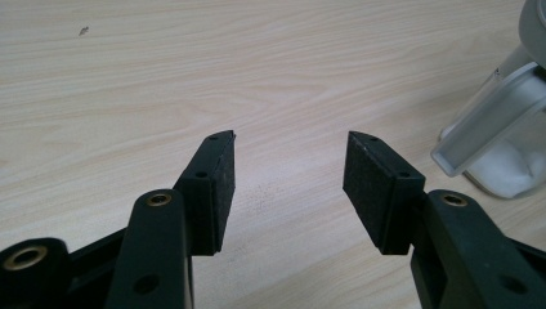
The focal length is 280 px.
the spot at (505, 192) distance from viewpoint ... 195 millimetres.
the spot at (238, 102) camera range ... 232 millimetres.
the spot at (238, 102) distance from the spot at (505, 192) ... 208 millimetres.
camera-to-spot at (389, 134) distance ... 231 millimetres.
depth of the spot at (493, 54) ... 334 millimetres.
